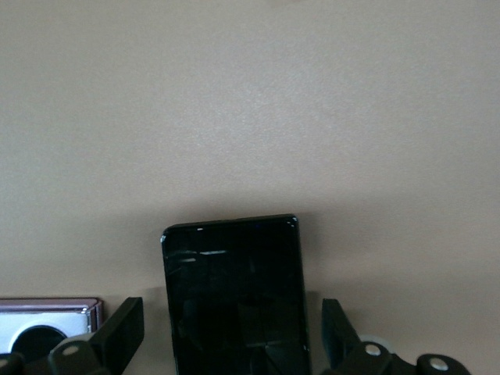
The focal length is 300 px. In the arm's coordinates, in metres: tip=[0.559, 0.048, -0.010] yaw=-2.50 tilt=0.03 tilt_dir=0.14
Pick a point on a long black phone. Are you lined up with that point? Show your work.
Long black phone: pixel (235, 293)
Going straight down, the gripper lands at: (233, 305)
Gap right in the image ≈ 0.003 m
Gap up in the image ≈ 0.016 m
Image right, in the arm's axes = (cos(yaw), sin(yaw)) = (cos(-2.50), sin(-2.50)) = (-0.801, -0.598)
Image up, in the arm's axes = (-sin(yaw), cos(yaw)) = (0.598, -0.801)
Move = gap right × image right + gap up × image up = 0.003 × (-0.801, -0.598) + 0.016 × (0.598, -0.801) = (0.007, -0.015) m
Goal = tip + move = (0.559, 0.048) + (0.007, -0.015) = (0.566, 0.033) m
Distance to move = √(0.007² + (-0.015)²) = 0.017 m
Lined up (within 0.02 m)? 0.017 < 0.02, so yes
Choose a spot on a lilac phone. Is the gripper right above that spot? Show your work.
Lilac phone: pixel (43, 323)
Going straight down, the gripper lands at: (233, 305)
Gap right in the image ≈ -0.096 m
Gap up in the image ≈ -0.003 m
Image right, in the arm's axes = (cos(yaw), sin(yaw)) = (cos(-2.50), sin(-2.50)) = (-0.801, -0.598)
Image up, in the arm's axes = (-sin(yaw), cos(yaw)) = (0.598, -0.801)
Move = gap right × image right + gap up × image up = -0.096 × (-0.801, -0.598) + (-0.003) × (0.598, -0.801) = (0.075, 0.060) m
Goal = tip + move = (0.559, 0.048) + (0.075, 0.060) = (0.634, 0.108) m
Distance to move = √(0.075² + 0.060²) = 0.096 m
Lined up (within 0.02 m)? 0.096 ≥ 0.02, so no
